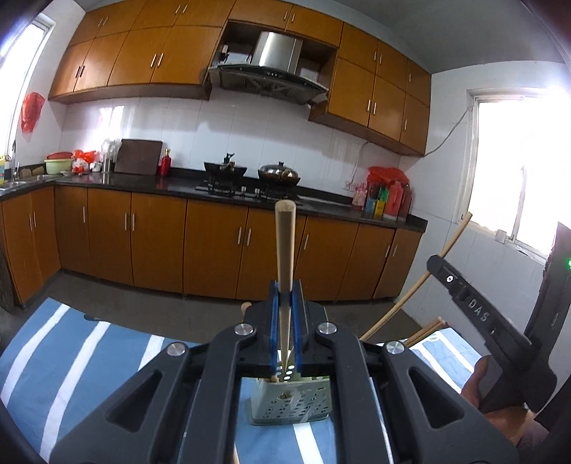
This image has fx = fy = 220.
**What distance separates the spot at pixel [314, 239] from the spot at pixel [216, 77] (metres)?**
approximately 1.371 m

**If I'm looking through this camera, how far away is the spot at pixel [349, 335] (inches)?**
approximately 2.8 in

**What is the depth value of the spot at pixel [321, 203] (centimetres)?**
approximately 176.7 cm

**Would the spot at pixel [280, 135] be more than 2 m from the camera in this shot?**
no

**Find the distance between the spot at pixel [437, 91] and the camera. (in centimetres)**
approximately 144.6 cm

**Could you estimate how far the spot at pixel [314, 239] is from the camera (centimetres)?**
approximately 146.5 cm

